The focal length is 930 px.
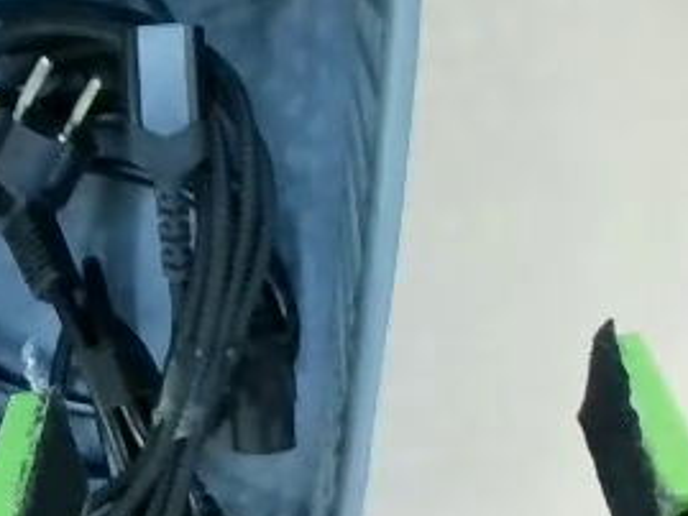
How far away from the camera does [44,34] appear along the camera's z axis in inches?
10.61

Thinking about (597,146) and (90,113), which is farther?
(597,146)

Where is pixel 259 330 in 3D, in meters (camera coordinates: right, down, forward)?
(-0.029, 0.026, 0.329)

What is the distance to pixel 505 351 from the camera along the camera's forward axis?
0.364 meters

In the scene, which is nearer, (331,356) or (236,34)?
(236,34)

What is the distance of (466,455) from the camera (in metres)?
0.383

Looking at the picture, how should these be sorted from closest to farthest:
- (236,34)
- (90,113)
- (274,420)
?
(90,113)
(236,34)
(274,420)

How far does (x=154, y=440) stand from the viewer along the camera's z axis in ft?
0.698

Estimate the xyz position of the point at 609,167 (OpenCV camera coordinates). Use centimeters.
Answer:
(9.9, -3.2, 33.4)

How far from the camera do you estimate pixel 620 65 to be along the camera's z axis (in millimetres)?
319

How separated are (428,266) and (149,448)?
163 millimetres

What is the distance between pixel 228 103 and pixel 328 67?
0.104 meters

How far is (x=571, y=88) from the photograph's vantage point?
1.058ft

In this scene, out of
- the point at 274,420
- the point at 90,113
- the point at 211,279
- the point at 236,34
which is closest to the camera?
the point at 211,279

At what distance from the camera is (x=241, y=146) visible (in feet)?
0.721

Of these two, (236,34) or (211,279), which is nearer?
(211,279)

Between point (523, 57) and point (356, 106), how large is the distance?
0.226 feet

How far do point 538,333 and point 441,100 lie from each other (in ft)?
0.331

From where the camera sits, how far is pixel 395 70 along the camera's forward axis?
194mm

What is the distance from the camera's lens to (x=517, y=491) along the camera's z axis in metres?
0.390

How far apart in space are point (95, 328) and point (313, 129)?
0.114 metres

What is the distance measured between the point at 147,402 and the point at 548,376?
0.183 metres

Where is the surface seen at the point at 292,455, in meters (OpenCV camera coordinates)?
(-0.020, 0.082, 0.378)
